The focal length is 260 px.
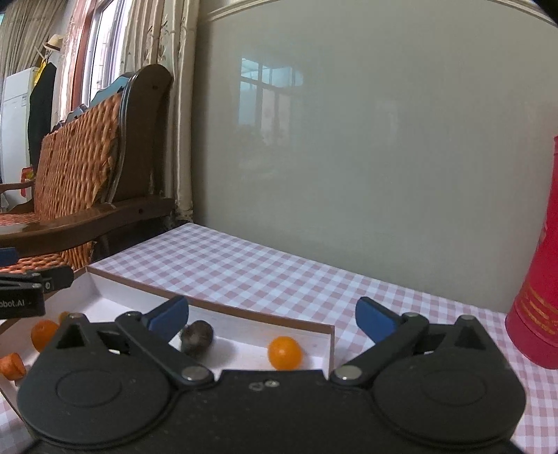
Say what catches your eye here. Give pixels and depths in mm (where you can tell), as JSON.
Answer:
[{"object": "orange fruit", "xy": [284, 352], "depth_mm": 213}, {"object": "dark round fruit", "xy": [197, 337], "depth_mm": 222}, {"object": "red cylinder", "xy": [539, 286]}]

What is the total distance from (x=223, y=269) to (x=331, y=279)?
0.172m

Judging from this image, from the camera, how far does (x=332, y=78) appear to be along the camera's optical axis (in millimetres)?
382

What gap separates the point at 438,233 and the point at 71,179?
0.963 metres

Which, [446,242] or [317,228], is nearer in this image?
[446,242]

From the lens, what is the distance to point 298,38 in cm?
38.6

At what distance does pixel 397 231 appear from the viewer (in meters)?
0.398

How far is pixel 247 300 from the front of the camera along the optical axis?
33.8cm

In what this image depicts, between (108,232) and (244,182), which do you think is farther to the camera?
(244,182)

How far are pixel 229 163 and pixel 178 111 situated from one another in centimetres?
18.4

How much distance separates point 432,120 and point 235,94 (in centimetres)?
39.7

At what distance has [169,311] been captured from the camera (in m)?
0.103

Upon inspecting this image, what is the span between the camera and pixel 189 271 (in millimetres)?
395

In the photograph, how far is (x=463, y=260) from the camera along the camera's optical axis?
342 millimetres

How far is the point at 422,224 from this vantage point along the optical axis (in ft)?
1.216

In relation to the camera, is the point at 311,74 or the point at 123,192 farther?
the point at 123,192

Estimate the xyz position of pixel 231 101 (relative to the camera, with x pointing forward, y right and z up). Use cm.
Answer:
(50.8, -9.3, 29.5)

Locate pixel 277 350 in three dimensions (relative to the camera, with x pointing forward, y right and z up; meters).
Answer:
(0.215, 0.003, -0.100)
